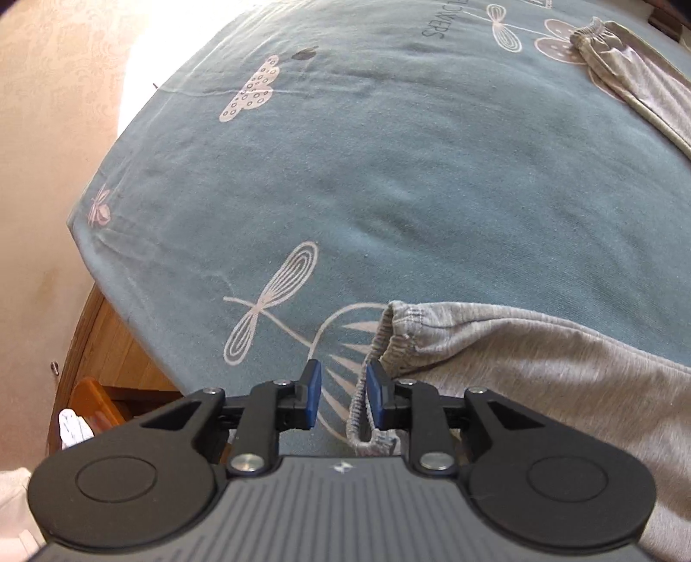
greater camera distance (the point at (108, 424), the point at (497, 331)): point at (108, 424)
depth reading for the point at (295, 47) (millimeters): 354
viewer distance to the point at (328, 65) (millimeters): 316
measured depth of the point at (168, 260) (millimeters): 303
